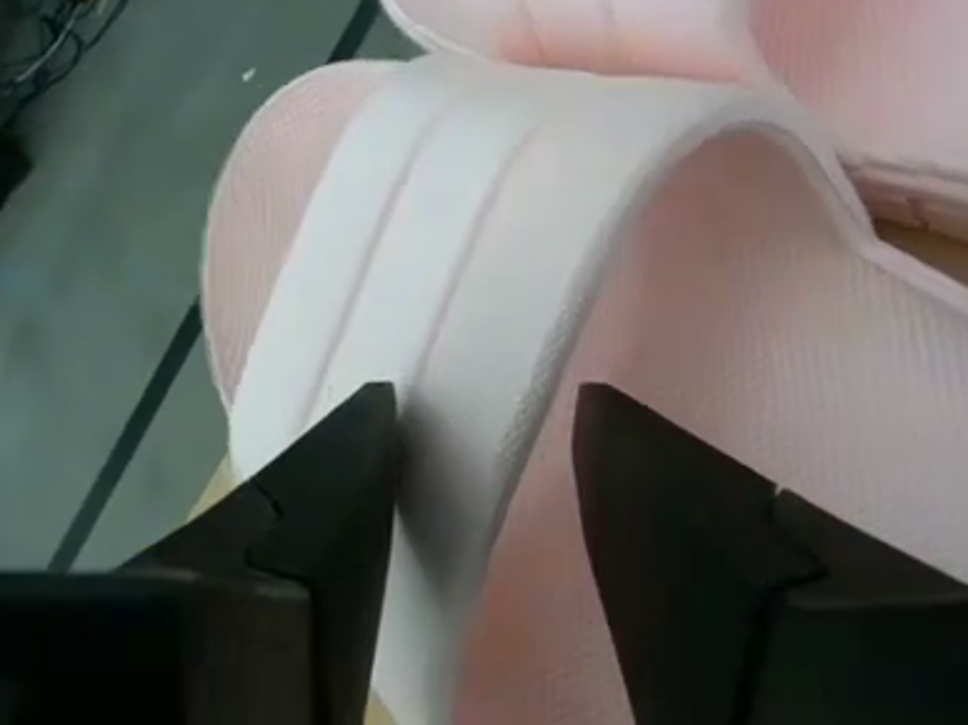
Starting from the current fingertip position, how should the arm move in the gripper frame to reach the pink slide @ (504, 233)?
Right 1 millimeter, then up 27 millimeters, then back 1 millimeter

